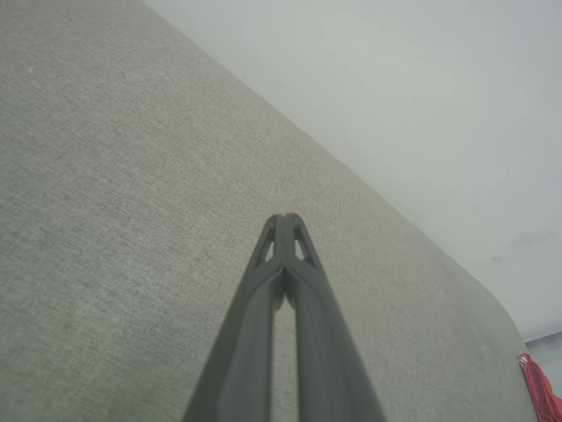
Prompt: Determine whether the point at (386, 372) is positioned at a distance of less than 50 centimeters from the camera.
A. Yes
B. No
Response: A

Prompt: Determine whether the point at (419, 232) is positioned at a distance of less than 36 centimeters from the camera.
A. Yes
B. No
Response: B

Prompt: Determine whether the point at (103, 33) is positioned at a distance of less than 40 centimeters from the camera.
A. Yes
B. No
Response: A

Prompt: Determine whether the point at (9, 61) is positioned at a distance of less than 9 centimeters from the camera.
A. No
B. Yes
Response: A

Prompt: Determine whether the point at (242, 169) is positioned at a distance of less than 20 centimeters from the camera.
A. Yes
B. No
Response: B

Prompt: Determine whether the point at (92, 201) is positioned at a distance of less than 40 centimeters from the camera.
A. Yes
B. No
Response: A

